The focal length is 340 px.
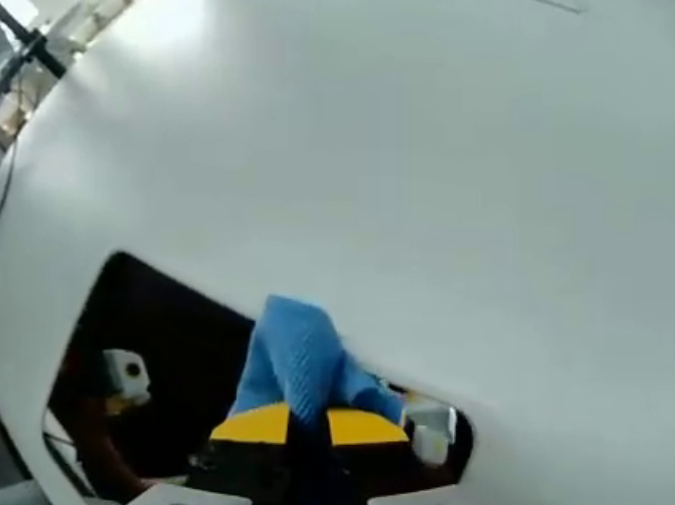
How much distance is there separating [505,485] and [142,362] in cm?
18.5

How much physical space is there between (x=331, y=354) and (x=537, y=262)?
102mm

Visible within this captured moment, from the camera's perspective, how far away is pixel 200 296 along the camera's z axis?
157 millimetres

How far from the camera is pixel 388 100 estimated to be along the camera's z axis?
0.188 m

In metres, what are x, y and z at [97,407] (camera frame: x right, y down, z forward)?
(-0.136, 0.091, 0.142)

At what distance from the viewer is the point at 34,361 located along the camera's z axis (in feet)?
0.554

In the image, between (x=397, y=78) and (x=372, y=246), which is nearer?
(x=372, y=246)

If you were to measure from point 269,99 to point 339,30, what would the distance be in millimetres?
93

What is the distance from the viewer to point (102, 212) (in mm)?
205

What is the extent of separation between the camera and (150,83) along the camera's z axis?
26.5cm

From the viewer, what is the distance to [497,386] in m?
0.121

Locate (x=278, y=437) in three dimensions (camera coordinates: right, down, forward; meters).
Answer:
(-0.015, 0.051, 0.081)

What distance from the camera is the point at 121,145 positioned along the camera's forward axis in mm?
233

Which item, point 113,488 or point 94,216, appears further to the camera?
point 94,216

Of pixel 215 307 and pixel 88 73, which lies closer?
pixel 215 307

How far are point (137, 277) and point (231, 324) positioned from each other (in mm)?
72

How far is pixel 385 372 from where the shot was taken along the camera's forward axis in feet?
0.434

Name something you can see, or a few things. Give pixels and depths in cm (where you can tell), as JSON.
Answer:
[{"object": "white table", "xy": [434, 123], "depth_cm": 17.5}, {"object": "blue cleaning cloth", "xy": [299, 351], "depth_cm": 11.1}, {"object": "mirror", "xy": [140, 343]}]
